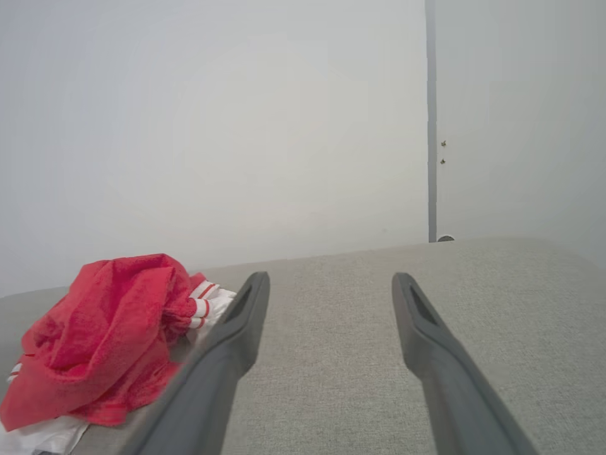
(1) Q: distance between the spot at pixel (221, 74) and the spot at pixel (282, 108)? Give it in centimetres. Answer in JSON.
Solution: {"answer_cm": 12.8}
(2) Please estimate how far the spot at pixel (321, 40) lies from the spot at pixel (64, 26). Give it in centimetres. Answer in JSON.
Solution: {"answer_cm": 47.1}
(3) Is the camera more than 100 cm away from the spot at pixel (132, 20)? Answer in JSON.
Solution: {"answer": false}
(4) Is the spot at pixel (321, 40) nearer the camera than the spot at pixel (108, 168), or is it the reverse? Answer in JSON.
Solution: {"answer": "spot at pixel (321, 40)"}
